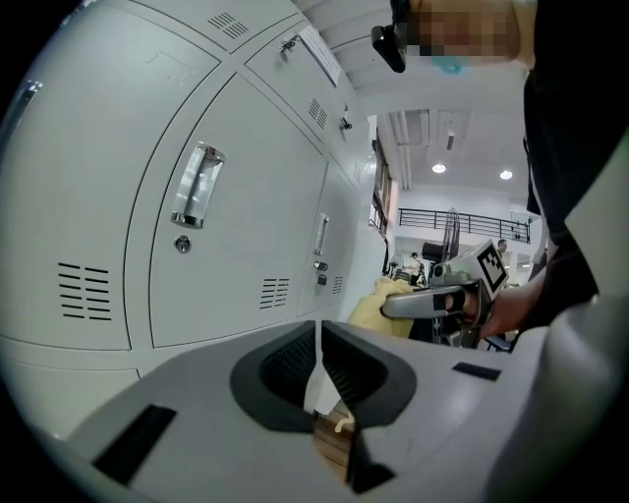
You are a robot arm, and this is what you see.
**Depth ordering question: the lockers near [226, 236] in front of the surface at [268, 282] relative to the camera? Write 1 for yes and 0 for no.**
1

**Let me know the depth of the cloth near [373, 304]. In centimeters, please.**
15.8 cm

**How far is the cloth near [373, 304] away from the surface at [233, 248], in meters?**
0.206 m

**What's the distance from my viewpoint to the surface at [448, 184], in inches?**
170.8 in

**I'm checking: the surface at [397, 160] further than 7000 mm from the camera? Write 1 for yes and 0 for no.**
0

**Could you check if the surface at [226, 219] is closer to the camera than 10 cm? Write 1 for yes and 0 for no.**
0

